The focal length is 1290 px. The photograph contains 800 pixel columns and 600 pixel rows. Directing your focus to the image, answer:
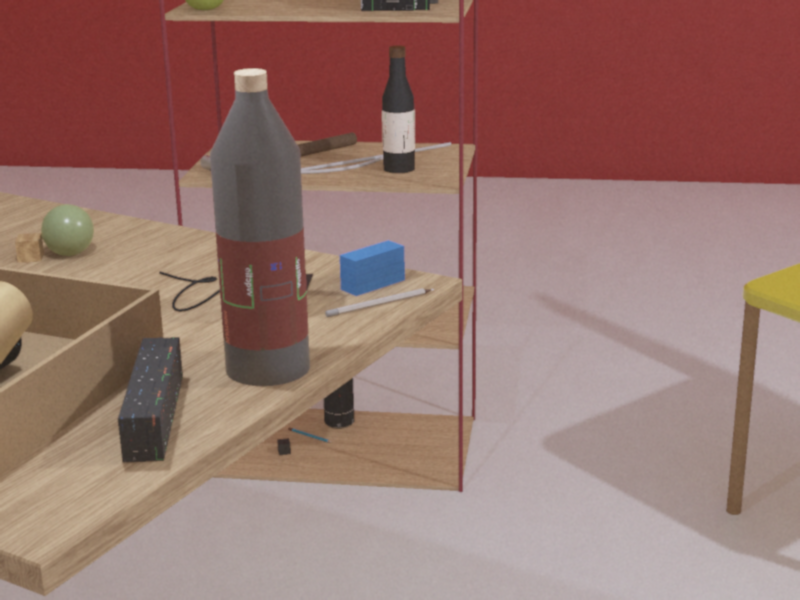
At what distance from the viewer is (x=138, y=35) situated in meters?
4.530

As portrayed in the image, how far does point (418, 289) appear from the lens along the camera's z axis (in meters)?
1.531

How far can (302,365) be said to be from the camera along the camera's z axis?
1325 millimetres

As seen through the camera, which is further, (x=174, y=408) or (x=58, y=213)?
(x=58, y=213)

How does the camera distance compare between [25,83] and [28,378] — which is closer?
[28,378]

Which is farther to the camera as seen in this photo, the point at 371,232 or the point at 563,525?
the point at 371,232

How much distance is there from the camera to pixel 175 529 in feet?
7.995

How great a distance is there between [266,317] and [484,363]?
1.859 m

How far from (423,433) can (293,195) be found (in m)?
1.561

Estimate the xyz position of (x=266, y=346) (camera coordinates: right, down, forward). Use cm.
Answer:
(-13.4, 4.7, 129.3)

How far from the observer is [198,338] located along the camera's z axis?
1425 mm

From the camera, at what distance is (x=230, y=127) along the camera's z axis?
48.57 inches

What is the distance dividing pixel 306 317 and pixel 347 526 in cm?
119.0

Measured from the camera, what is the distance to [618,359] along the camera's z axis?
10.216 feet

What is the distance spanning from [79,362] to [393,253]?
0.450m

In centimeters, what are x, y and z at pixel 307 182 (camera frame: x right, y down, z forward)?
(-17.0, -21.6, 237.5)

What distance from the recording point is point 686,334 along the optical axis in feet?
10.650
